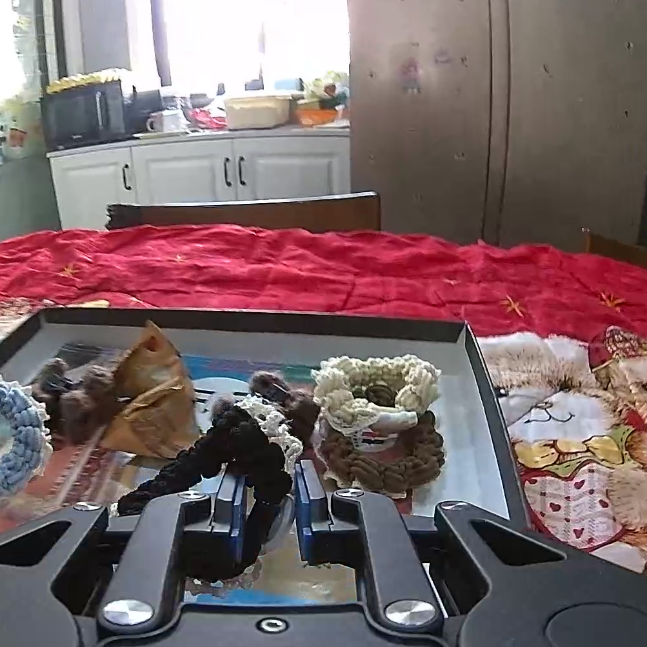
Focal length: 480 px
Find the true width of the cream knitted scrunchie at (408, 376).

Approximately 2.6 inches

